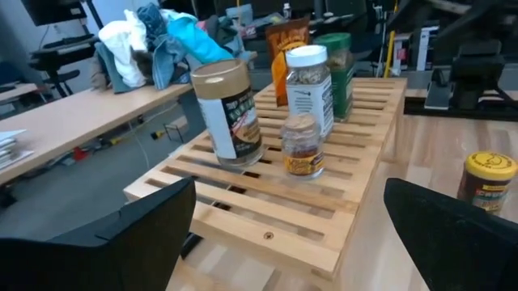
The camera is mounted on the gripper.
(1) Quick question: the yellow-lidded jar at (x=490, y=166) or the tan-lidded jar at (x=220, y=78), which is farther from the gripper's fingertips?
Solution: The yellow-lidded jar.
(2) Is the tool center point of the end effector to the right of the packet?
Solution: No.
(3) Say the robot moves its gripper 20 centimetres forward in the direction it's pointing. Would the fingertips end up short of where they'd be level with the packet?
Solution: Yes.
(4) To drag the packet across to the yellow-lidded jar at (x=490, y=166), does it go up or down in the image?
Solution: Down.
